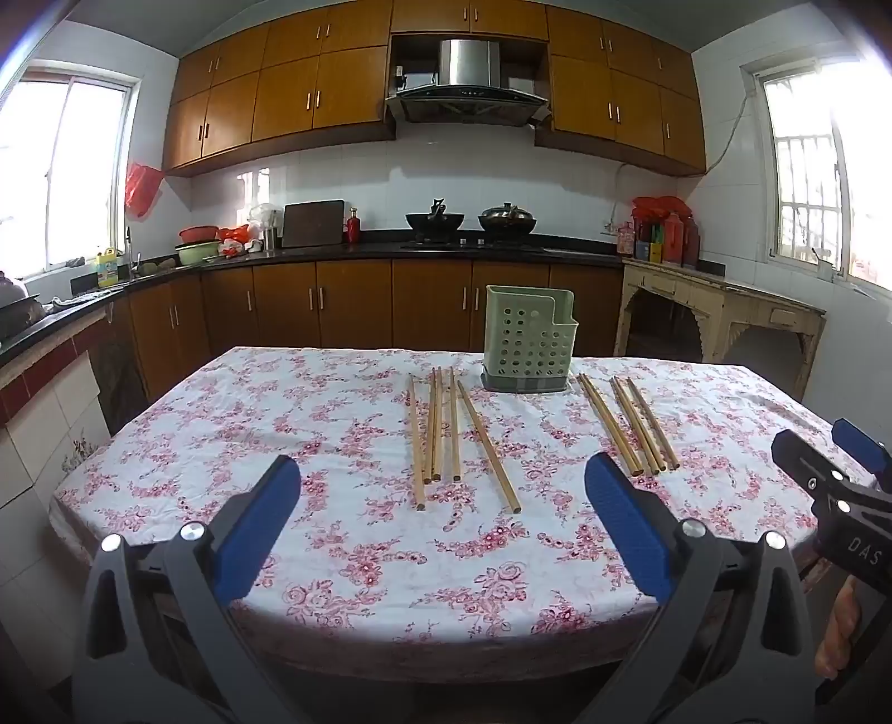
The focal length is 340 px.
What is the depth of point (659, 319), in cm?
161.7
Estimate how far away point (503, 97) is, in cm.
136.0
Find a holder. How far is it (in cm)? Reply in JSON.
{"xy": [528, 338], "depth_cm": 46.2}
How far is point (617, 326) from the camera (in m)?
1.67
